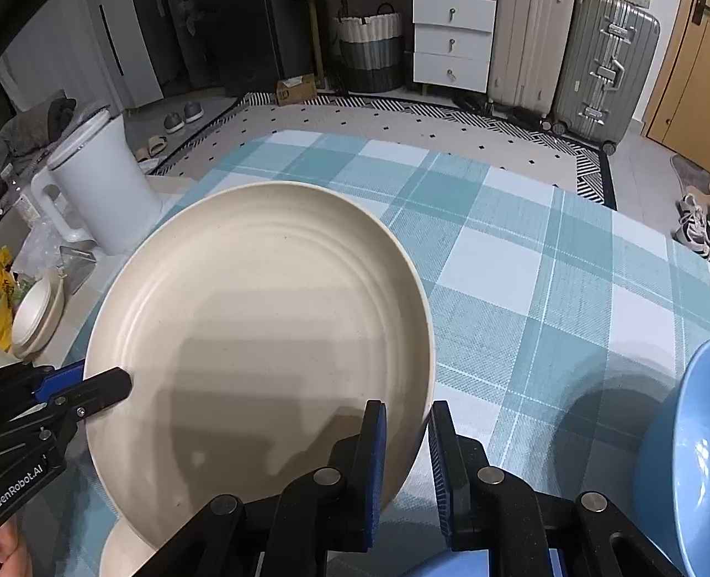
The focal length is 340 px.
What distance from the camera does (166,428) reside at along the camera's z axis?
0.162 meters

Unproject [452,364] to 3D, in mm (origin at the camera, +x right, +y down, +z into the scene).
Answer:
(70, 55, 232)

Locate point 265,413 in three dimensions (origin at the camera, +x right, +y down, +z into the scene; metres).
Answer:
(-0.047, 0.062, 0.159)

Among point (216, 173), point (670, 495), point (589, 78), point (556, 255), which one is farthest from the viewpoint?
point (589, 78)

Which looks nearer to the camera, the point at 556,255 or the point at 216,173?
the point at 556,255

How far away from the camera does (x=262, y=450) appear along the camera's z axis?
0.150 metres

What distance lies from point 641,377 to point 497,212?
0.212 metres

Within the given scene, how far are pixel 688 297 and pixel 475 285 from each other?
0.830 feet

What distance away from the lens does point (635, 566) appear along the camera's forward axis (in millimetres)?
32

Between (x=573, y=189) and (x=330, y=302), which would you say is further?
(x=573, y=189)

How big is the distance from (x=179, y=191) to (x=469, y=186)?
24.44 inches

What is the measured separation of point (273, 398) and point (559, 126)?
68.34 inches

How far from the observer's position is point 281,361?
170mm

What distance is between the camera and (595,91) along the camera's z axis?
1.043 m

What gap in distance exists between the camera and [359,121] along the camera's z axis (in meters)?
1.503

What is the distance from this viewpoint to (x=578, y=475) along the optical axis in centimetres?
17.5

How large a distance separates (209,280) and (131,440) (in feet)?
0.361

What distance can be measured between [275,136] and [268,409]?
449 mm

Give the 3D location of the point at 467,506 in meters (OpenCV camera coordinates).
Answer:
(0.025, 0.050, 0.063)

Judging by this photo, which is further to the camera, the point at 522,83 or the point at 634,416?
the point at 522,83

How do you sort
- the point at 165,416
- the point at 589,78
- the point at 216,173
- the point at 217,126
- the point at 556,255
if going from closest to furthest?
the point at 165,416 → the point at 556,255 → the point at 216,173 → the point at 589,78 → the point at 217,126

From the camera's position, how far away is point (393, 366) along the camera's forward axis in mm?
153

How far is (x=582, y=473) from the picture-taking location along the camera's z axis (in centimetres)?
17.5
